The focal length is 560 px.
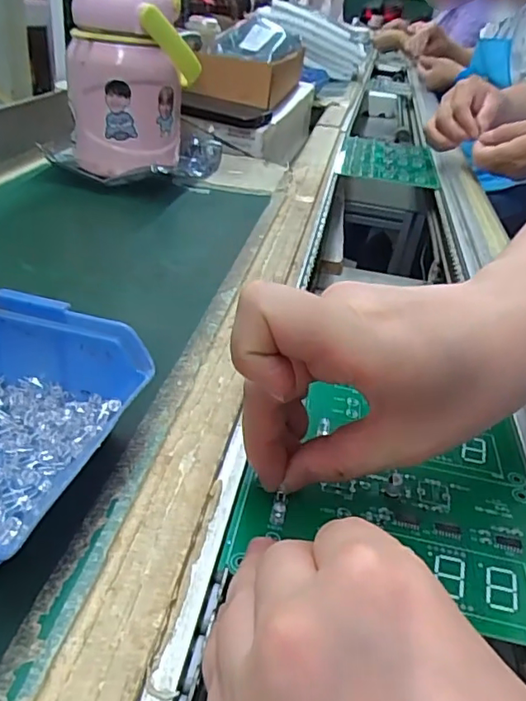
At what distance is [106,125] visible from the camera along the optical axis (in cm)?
49.2

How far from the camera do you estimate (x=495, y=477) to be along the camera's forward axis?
0.256 meters

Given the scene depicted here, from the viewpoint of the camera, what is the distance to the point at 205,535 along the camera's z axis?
204 mm

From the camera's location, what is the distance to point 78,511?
198mm

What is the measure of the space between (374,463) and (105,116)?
1.353 feet

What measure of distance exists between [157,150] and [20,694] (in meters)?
0.456

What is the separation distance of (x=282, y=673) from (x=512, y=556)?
14.6 cm

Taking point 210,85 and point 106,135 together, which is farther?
point 210,85

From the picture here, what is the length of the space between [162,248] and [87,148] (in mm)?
170

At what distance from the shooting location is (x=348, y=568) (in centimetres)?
11.7

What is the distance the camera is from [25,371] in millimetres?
239

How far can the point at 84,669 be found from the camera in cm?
15.3

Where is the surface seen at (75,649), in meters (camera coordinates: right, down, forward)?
(-0.054, 0.086, 0.158)

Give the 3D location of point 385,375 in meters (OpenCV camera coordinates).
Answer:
(0.039, 0.008, 0.177)

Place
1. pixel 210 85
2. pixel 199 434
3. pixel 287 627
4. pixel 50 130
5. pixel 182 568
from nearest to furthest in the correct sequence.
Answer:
pixel 287 627, pixel 182 568, pixel 199 434, pixel 50 130, pixel 210 85

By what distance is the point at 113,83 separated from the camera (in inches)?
18.66

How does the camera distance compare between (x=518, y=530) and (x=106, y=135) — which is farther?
(x=106, y=135)

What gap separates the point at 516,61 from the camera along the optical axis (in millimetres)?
1110

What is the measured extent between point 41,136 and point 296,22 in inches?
32.95

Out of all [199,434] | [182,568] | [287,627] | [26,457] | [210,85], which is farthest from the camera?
[210,85]

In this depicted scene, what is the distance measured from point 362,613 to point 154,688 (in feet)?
0.266

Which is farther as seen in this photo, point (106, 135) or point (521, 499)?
point (106, 135)

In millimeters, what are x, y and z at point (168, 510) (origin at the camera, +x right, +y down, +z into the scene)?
(-35, 59, 204)
